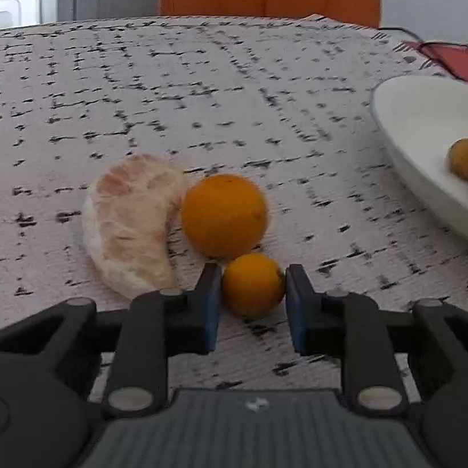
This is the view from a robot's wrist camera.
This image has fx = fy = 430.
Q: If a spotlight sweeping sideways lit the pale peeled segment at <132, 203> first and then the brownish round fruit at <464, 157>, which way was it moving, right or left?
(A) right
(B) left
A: (A)
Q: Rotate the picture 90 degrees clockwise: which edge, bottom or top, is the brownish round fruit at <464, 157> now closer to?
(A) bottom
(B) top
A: (A)
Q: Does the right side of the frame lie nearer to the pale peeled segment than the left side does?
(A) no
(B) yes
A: (A)
